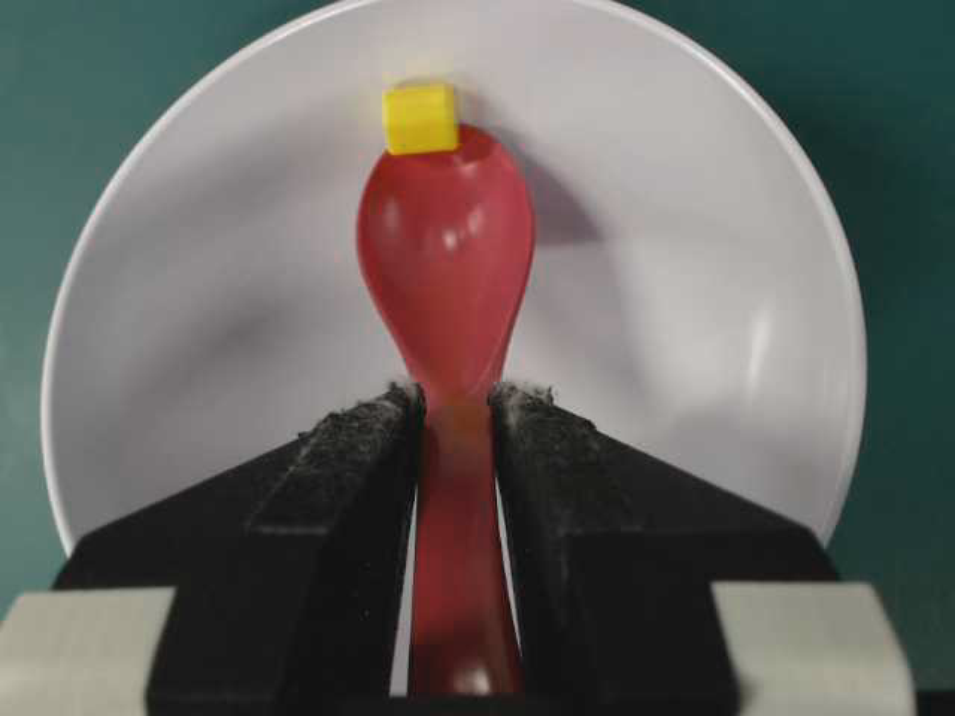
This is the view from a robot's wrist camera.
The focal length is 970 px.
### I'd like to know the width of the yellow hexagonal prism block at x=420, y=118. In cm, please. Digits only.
1.5

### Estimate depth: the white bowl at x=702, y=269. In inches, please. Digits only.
8.1

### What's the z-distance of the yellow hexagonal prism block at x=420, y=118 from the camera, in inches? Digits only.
7.7

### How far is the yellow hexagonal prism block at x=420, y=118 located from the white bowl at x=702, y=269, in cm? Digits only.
6.7

